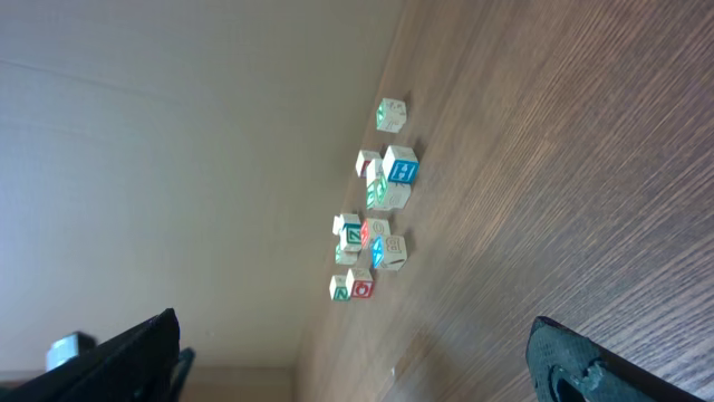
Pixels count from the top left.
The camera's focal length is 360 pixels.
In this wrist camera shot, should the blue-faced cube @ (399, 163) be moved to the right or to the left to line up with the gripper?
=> left
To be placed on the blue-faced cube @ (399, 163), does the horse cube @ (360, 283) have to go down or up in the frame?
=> up
